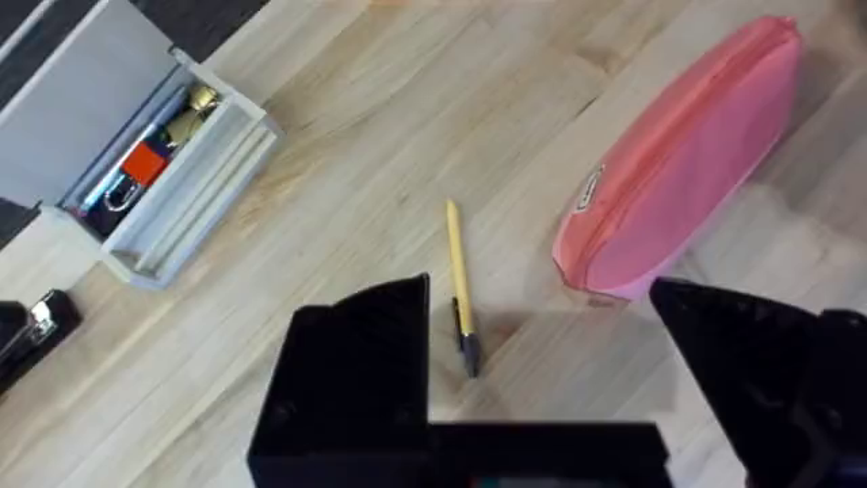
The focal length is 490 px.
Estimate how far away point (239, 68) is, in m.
0.492
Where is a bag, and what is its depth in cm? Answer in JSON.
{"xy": [684, 156], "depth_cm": 31.8}
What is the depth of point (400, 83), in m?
0.458
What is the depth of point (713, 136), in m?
0.323
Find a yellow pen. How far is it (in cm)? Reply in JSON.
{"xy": [468, 338], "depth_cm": 38.5}
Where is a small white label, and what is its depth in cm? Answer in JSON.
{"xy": [591, 183], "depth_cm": 35.3}
